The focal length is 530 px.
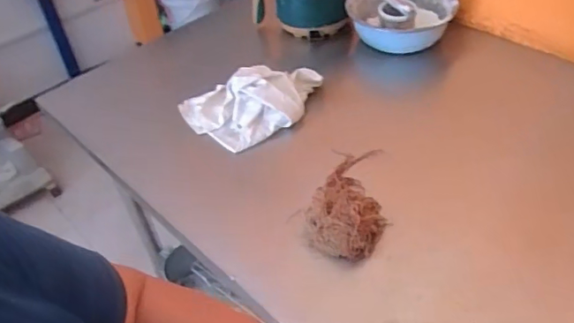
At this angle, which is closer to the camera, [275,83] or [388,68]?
[275,83]

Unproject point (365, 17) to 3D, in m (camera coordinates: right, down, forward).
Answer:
(0.187, -0.345, 1.272)

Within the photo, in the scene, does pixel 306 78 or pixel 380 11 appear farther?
pixel 380 11

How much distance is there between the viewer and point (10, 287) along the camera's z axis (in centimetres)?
26.9

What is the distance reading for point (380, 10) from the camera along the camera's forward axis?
1203 mm

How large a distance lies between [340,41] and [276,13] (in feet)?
0.53

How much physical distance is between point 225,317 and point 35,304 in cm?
16.0

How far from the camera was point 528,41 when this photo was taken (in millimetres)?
1179

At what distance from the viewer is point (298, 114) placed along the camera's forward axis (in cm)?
99.5

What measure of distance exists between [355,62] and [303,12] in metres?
0.20

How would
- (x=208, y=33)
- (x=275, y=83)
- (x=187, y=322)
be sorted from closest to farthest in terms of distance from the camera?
(x=187, y=322) → (x=275, y=83) → (x=208, y=33)

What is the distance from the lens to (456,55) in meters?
1.24

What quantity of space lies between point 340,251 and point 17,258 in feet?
1.72

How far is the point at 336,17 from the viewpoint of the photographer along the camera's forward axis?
1215 millimetres

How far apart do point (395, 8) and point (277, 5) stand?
26.4cm

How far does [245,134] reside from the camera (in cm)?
95.7

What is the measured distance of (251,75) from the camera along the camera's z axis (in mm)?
999

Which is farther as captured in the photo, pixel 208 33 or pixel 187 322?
pixel 208 33

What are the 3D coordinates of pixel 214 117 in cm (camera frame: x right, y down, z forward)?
(-13.6, -8.1, 99.2)

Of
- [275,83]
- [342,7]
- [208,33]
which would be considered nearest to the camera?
[275,83]

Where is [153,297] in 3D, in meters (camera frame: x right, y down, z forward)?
(-0.103, 0.105, 0.409)

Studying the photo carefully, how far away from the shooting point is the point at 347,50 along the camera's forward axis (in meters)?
1.26

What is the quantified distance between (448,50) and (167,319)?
3.444 feet
